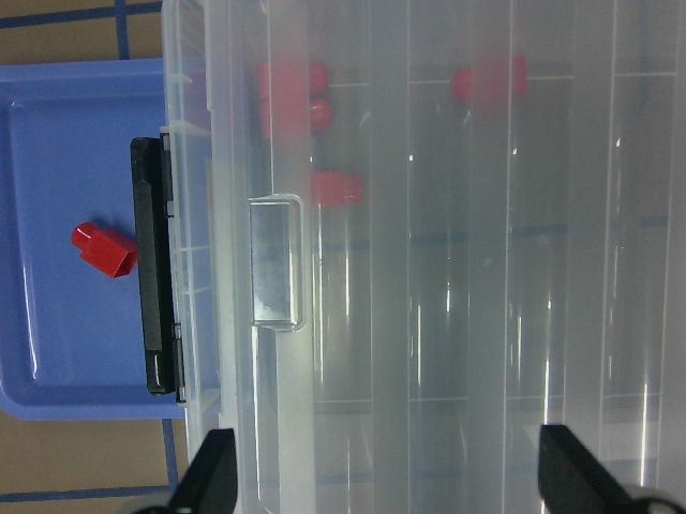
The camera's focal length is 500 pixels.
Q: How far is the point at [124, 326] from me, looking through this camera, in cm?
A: about 48.7 centimetres
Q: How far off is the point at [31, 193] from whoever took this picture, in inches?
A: about 18.8 inches
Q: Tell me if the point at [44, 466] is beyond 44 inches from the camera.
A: nope
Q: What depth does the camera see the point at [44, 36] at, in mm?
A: about 464 millimetres
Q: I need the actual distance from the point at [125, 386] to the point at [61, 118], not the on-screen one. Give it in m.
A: about 0.265 metres
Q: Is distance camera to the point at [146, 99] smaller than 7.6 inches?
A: nope
